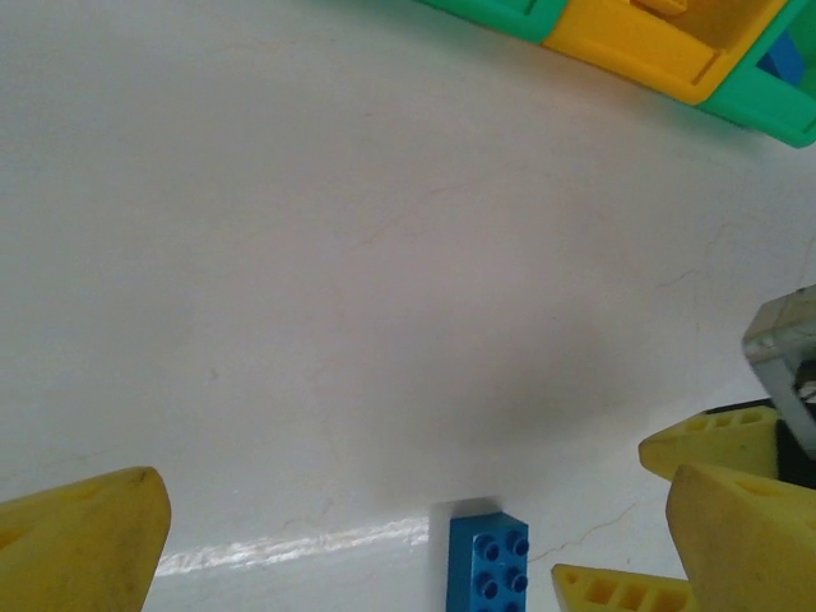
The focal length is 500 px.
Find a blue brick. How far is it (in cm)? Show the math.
Location: (488, 548)
Edge pixels: (449, 561), (526, 564)
Apparent span = sqrt((526 - 449)^2 + (564 - 561)^2) = 77 px
Actual span: about 3.5 cm
Distance from the camera = focal length * actual span / apparent span = 500 * 3.5 / 77 = 22.7 cm
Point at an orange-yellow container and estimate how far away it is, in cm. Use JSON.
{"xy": [678, 47], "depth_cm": 25.8}
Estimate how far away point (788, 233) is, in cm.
38.0
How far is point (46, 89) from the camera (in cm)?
16.9
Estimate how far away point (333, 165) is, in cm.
21.5
